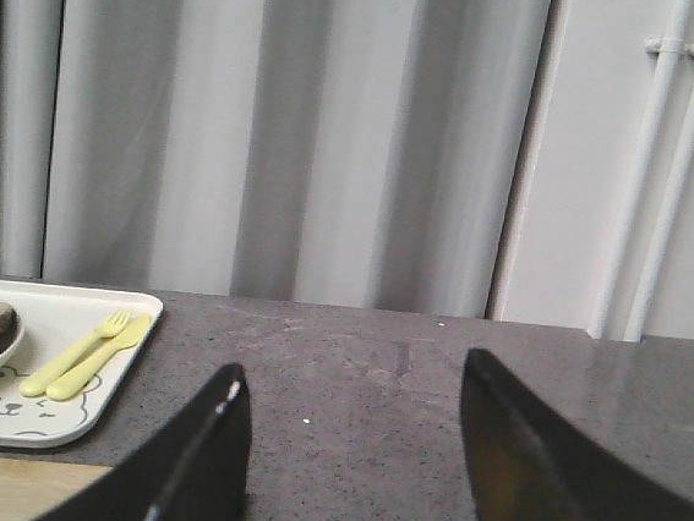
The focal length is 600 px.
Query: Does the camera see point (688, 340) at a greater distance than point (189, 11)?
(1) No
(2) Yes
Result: 2
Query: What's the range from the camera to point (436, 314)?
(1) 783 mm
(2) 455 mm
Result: 1
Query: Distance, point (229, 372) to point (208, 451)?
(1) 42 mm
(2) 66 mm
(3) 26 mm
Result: 3
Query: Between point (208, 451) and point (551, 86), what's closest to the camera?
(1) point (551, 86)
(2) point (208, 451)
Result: 2
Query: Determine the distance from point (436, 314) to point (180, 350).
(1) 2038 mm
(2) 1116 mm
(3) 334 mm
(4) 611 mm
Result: 3
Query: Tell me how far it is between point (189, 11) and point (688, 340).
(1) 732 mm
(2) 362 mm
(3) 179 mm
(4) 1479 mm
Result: 1
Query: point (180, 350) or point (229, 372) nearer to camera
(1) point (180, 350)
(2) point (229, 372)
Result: 2
